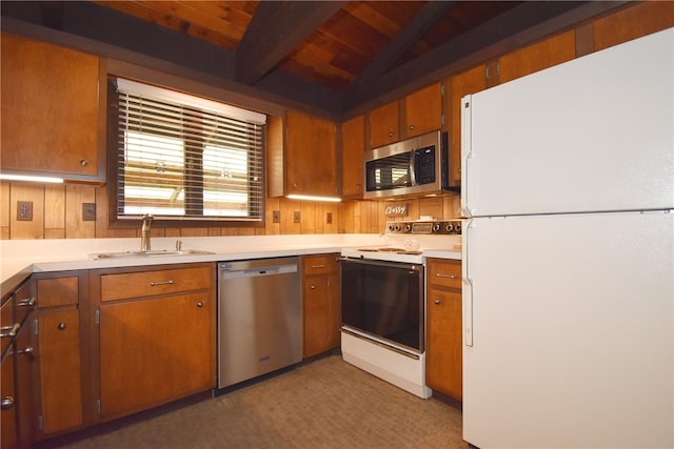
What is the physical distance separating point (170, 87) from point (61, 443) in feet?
6.98

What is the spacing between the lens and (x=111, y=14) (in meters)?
2.13

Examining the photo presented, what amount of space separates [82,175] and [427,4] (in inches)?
106

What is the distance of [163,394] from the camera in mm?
1842

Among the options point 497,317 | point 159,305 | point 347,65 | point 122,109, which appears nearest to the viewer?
point 497,317

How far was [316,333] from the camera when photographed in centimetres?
257

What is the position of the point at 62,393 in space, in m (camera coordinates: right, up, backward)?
(-1.35, -0.83, -1.56)

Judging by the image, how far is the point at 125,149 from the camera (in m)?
2.18

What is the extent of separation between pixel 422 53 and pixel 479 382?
2.63 m

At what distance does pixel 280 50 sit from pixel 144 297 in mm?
1767

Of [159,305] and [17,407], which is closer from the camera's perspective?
[17,407]

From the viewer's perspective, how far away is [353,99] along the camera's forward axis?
10.9ft

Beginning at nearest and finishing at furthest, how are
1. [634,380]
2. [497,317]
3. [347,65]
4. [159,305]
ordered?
[634,380] → [497,317] → [159,305] → [347,65]

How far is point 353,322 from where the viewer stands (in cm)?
251

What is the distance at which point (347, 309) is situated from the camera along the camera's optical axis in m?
2.58

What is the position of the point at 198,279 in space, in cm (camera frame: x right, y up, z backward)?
(-86, -34, -197)

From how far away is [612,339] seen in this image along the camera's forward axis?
1.12m

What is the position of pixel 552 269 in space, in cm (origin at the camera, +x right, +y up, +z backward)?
(85, -18, -125)

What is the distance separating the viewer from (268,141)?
9.50 feet

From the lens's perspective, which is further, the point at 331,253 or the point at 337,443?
the point at 331,253

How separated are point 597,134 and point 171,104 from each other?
254 centimetres

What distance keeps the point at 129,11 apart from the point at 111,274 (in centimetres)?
181

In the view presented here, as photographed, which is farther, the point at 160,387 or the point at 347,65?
the point at 347,65
